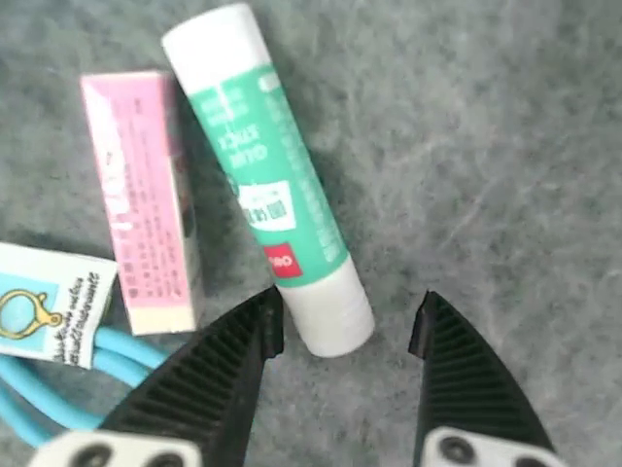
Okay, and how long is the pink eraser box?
5.8 cm
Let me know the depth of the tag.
10.8 cm
